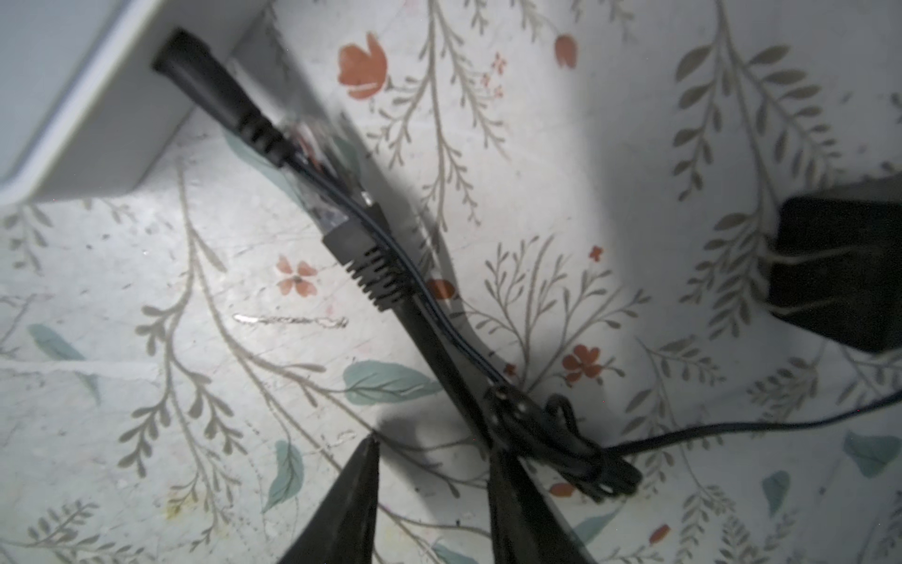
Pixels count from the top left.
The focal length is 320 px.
how much to nudge the hand left or right for the white square plastic switch at (73, 97) Answer: left 55 mm
